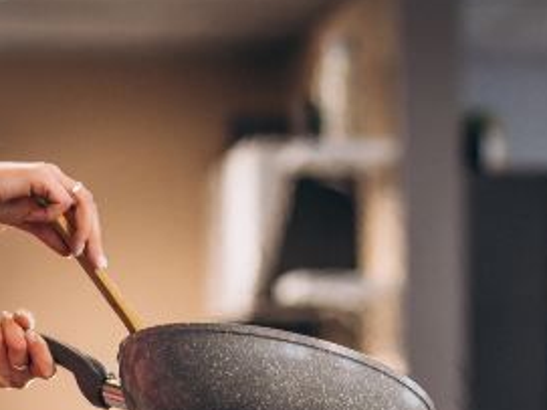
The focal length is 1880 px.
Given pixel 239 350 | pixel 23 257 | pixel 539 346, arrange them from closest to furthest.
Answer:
pixel 239 350, pixel 539 346, pixel 23 257

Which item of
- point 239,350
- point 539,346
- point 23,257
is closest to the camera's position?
point 239,350

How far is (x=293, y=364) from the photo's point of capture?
4.60 feet

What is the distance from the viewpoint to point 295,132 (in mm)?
7563

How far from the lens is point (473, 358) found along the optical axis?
21.6 ft

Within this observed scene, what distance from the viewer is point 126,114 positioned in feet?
28.3

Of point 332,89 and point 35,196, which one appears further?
point 332,89

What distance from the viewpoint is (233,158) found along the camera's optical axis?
24.2 ft

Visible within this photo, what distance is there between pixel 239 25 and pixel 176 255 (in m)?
1.17

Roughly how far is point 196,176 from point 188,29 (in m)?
0.78

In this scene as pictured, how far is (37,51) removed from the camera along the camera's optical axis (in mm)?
8582

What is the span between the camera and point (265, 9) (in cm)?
774

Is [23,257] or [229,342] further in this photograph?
[23,257]

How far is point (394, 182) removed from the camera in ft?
22.0

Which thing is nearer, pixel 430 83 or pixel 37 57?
pixel 430 83

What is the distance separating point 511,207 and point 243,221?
41.4 inches

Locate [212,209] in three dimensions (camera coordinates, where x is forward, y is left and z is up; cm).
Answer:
(832, 27, -2)

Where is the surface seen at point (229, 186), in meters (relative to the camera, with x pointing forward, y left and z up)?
(7.48, 0.18, 0.07)

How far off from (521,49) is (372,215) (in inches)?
84.3

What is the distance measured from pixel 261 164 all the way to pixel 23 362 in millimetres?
5284

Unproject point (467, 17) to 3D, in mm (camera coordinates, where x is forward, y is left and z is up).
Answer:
(8046, -816, 793)

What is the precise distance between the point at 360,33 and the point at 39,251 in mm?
2107

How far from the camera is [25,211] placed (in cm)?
147
